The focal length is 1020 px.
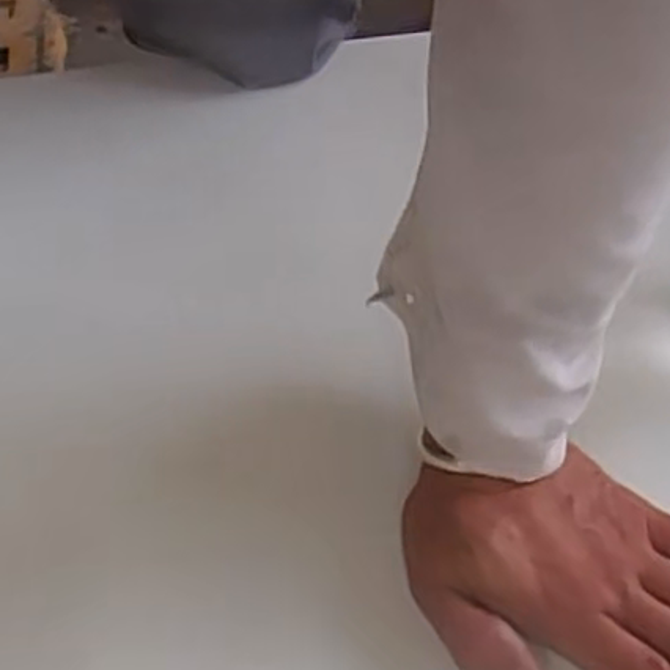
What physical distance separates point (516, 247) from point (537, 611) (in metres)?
0.149

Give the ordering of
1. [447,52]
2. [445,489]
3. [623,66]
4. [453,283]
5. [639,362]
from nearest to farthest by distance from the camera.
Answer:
[623,66] < [447,52] < [453,283] < [445,489] < [639,362]

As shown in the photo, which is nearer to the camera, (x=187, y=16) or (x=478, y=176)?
(x=478, y=176)

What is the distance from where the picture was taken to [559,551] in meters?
0.427

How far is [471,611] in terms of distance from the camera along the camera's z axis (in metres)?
0.418

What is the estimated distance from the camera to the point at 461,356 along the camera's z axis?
41.6 centimetres

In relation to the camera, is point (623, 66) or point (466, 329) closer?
point (623, 66)

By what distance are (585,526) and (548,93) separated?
201 mm

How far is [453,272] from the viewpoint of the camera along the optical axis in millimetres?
398

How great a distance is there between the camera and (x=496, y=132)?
348 millimetres

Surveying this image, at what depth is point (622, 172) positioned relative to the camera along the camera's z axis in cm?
34.3

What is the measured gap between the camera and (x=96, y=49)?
1064mm

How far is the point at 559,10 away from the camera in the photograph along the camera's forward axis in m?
0.314

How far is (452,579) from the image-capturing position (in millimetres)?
422

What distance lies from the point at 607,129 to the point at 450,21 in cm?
7.1

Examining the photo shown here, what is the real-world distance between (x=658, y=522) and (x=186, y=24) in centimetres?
44.3

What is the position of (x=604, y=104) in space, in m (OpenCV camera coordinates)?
(0.088, -0.075, 0.324)

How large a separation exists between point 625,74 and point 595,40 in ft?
0.049

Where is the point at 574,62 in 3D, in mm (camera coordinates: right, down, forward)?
(78, -88, 319)

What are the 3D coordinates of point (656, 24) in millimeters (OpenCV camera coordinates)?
(102, -98, 310)

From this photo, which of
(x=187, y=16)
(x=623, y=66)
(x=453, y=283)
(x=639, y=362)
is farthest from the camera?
(x=187, y=16)

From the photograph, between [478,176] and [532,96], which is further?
[478,176]
